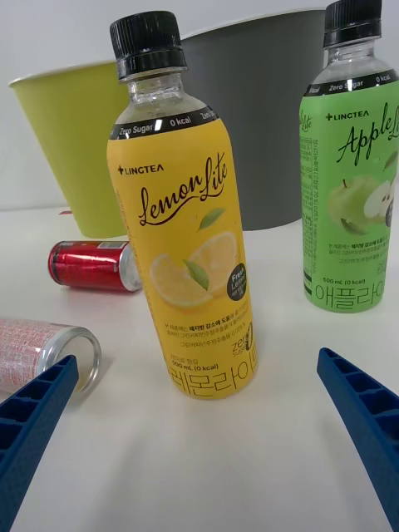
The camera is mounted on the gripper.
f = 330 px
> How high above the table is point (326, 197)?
10 centimetres
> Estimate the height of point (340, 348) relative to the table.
0 centimetres
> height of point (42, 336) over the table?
5 centimetres
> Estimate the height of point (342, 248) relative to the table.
6 centimetres
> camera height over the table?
17 centimetres
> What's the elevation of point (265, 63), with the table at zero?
19 centimetres
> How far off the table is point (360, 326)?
0 centimetres
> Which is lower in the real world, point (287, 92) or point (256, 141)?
Point (256, 141)
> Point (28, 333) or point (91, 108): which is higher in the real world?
Point (91, 108)
